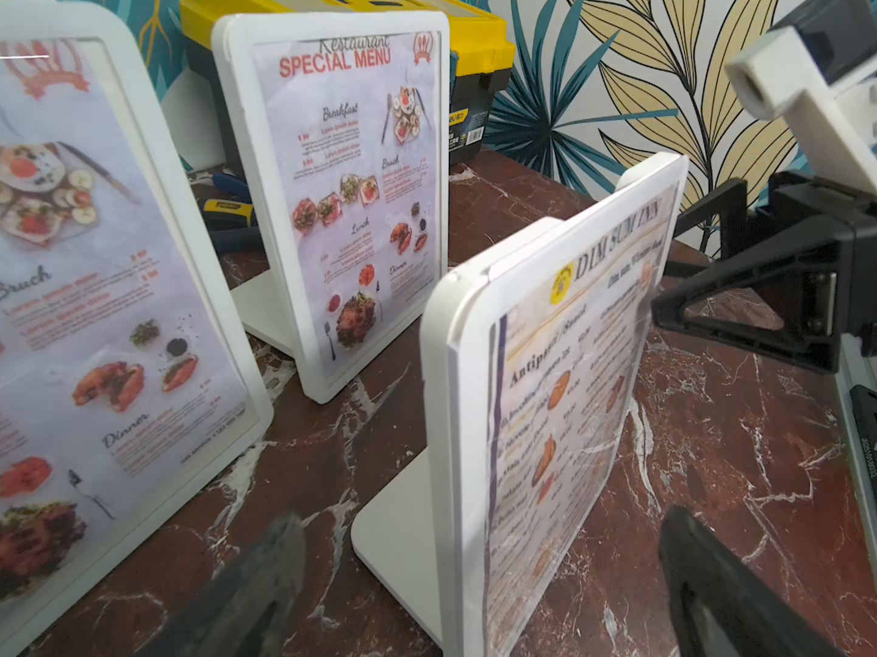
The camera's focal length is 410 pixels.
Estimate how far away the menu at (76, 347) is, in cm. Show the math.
True span ≈ 21.0 cm
Edges: (76, 41), (76, 560)
Apparent span = 560 - 41 = 519 px
Depth = focal length * true span / apparent span = 410 * 21.0 / 519 = 16.6 cm
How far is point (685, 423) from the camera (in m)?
0.364
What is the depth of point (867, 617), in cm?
27.8
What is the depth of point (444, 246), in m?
0.382
